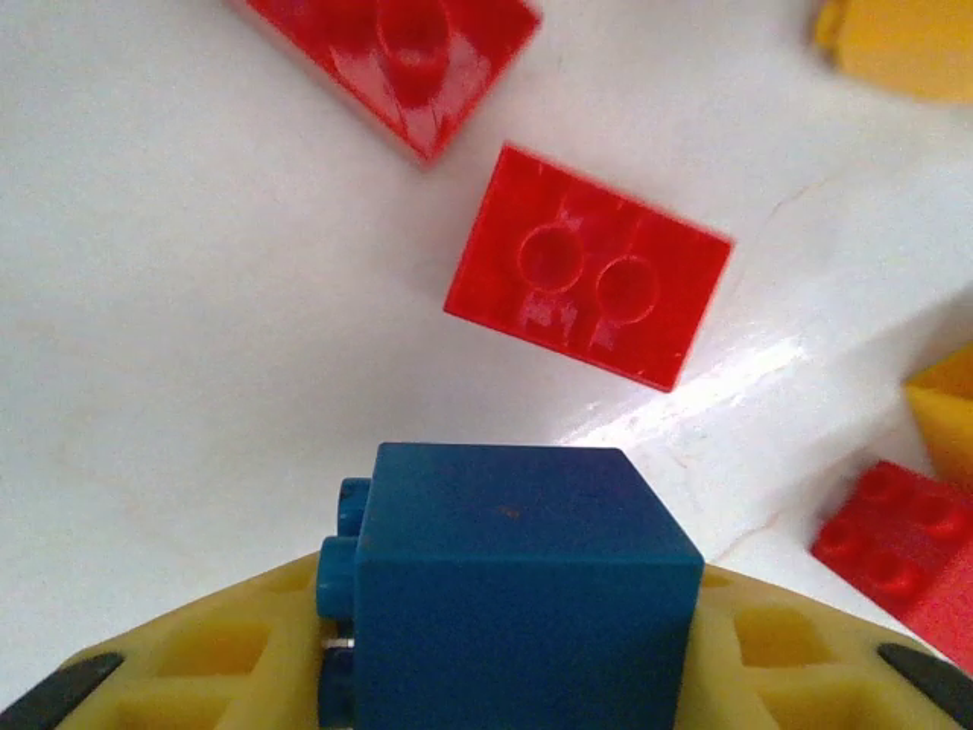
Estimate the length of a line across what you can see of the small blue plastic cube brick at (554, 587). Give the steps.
Real size ~ 4.4 cm
Edges: (318, 587), (697, 587)
Apparent size = 697 - 318 = 379 px
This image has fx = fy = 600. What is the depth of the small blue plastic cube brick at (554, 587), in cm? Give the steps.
Distance from the camera = focal length * real size / apparent size = 600 * 4.4 / 379 = 7.0 cm
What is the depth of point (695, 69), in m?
0.128
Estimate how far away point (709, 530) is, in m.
0.151
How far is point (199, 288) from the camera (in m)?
0.123
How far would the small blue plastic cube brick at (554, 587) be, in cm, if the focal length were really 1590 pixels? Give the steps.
Distance from the camera = focal length * real size / apparent size = 1590 * 4.4 / 379 = 18.5 cm
